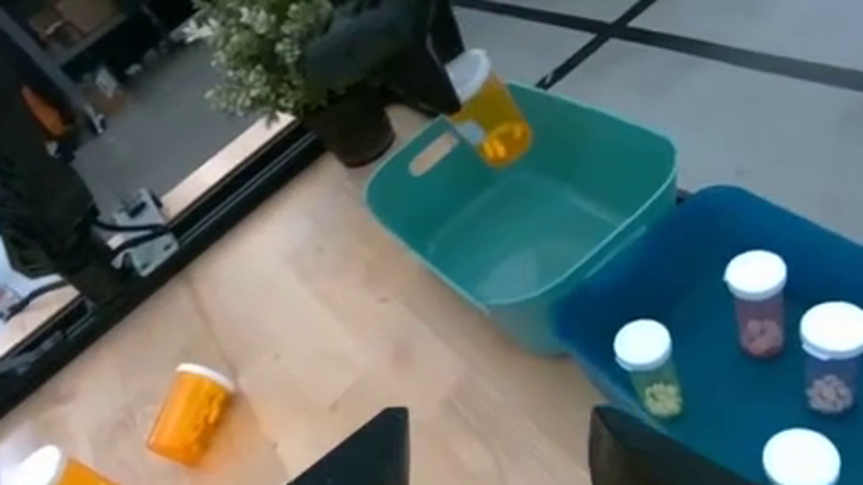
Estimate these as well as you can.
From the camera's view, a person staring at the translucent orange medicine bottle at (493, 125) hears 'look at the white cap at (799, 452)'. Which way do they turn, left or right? Right
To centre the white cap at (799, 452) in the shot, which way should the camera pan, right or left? Right
